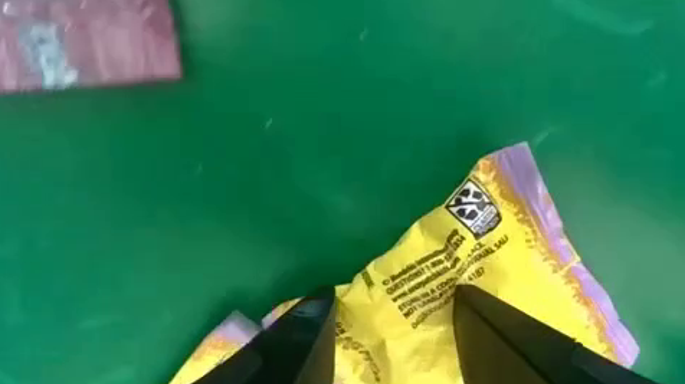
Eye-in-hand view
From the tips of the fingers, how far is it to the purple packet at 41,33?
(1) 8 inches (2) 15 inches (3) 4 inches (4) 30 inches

3

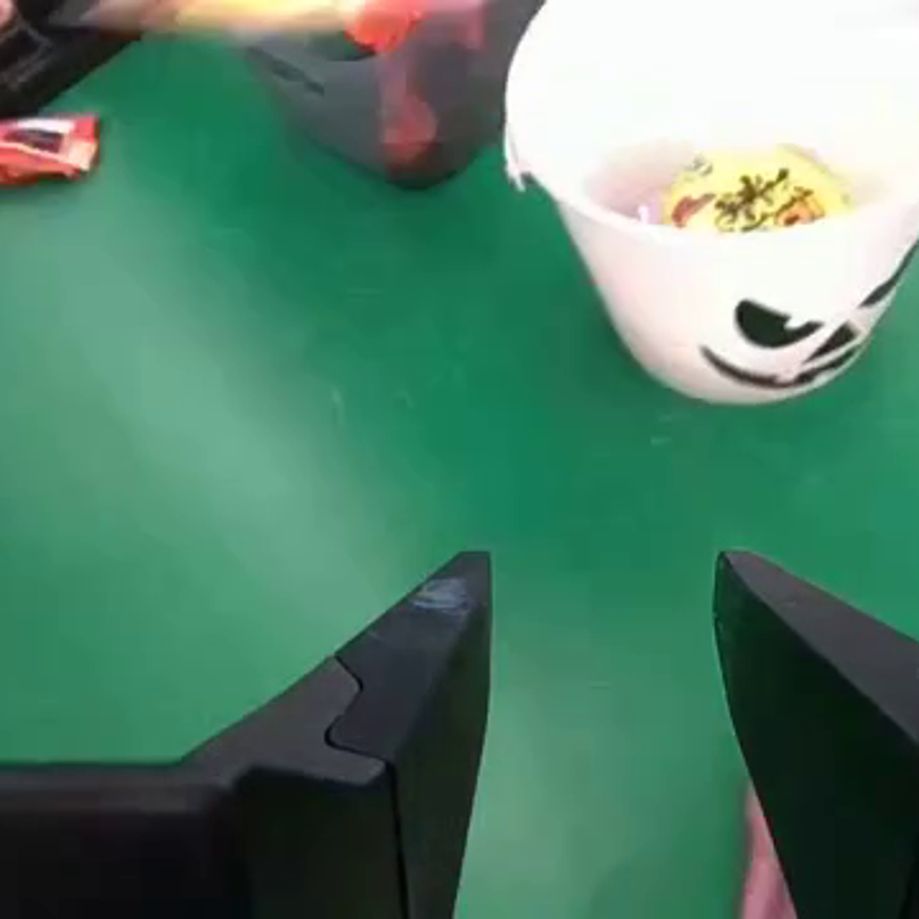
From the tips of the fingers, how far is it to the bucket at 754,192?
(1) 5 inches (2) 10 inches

2

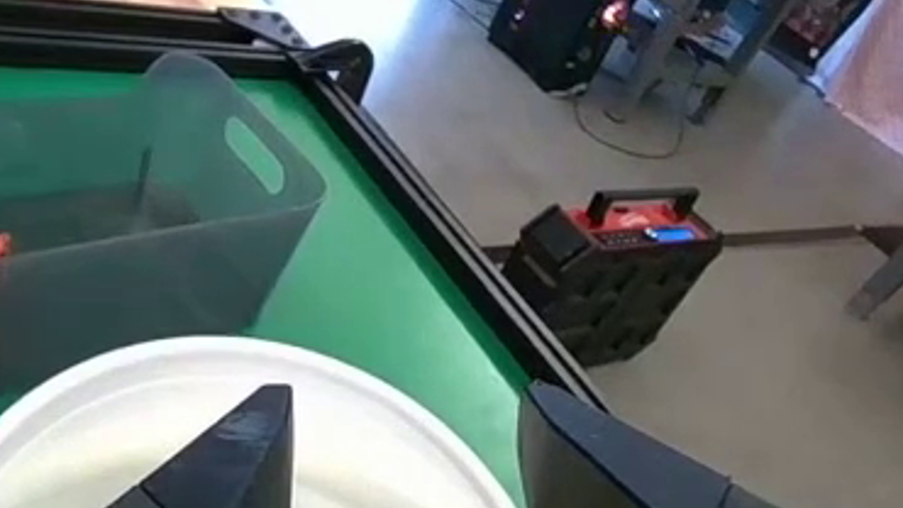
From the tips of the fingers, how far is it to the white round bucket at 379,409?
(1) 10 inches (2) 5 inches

2

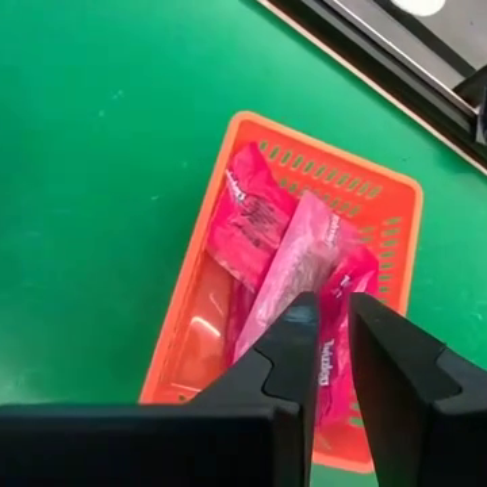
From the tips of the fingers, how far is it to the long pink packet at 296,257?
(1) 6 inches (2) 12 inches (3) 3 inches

1

